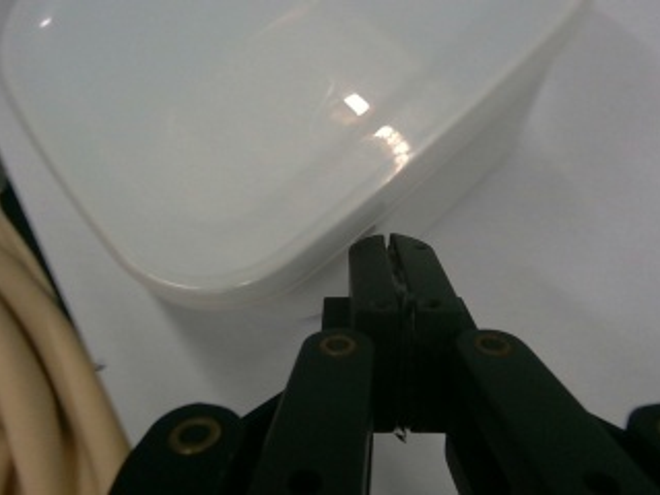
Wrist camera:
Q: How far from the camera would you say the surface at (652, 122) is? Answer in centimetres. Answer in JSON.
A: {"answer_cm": 14.3}
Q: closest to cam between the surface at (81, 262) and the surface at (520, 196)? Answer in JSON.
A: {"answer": "surface at (520, 196)"}
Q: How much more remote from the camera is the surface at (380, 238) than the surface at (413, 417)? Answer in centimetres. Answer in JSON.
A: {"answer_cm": 4.7}
